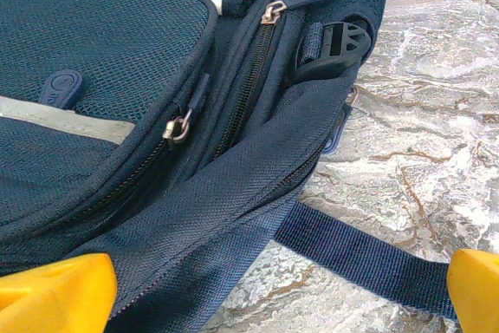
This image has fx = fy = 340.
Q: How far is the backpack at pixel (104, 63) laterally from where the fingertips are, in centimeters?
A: 7.2 to the left
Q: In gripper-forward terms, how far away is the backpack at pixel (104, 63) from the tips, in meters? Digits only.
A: 0.066
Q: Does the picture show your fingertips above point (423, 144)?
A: no
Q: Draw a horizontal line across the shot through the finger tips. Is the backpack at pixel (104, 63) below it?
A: no
